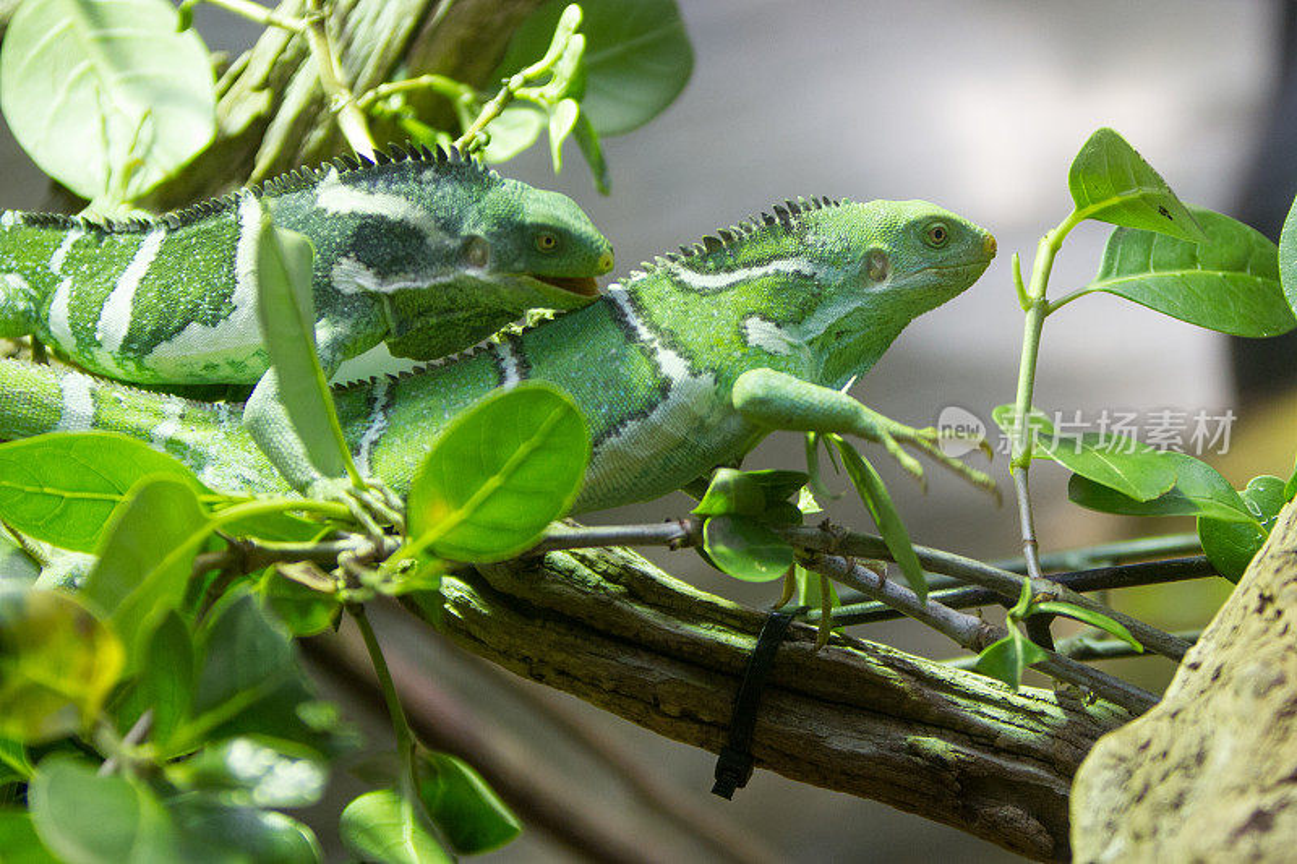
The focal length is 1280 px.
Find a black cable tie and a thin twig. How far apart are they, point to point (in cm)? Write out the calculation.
Black cable tie: pixel (748, 705), depth ~ 38.9 cm
Thin twig: pixel (978, 631), depth ~ 36.3 cm
Difference across the image ~ 6.8 cm
Depth difference = 38.9 - 36.3 = 2.6 cm
Distance = sqrt(difference across the image**2 + depth difference**2) = sqrt(6.8**2 + 2.6**2) = 7.3 cm
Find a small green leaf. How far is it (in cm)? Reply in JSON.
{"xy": [295, 342], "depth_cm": 28.6}
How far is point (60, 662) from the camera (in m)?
0.24
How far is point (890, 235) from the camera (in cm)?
40.0
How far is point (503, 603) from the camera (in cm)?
41.1
